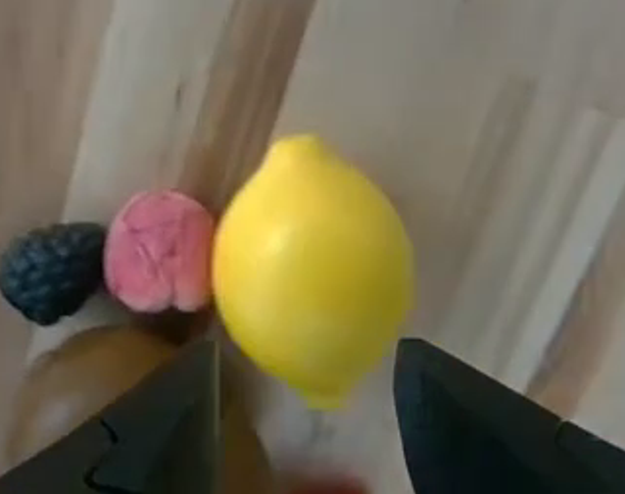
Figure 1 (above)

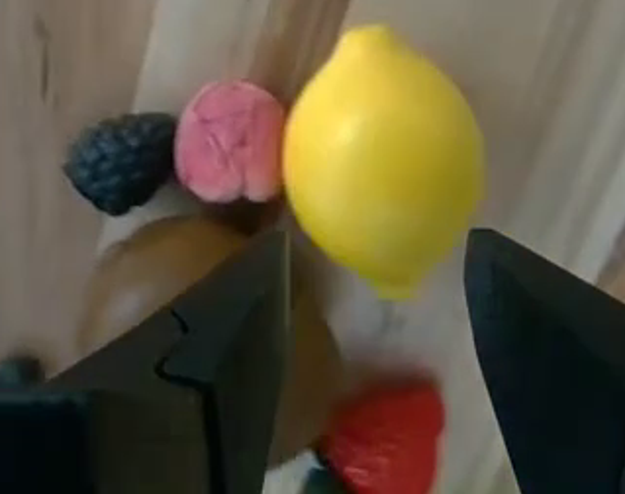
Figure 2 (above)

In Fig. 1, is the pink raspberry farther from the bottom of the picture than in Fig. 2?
no
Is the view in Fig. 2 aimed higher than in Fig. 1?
no
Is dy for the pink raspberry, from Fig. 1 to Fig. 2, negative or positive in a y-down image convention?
negative
